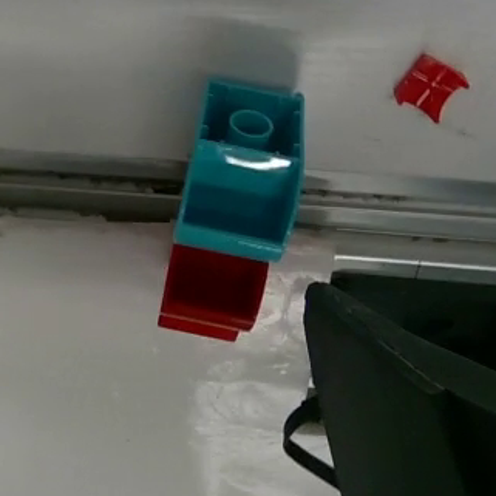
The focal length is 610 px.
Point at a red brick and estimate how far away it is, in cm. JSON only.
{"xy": [207, 294], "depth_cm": 20.6}
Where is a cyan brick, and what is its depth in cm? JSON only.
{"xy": [243, 159], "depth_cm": 17.6}
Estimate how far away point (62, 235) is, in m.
0.27
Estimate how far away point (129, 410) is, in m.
0.34
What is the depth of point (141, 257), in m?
0.27
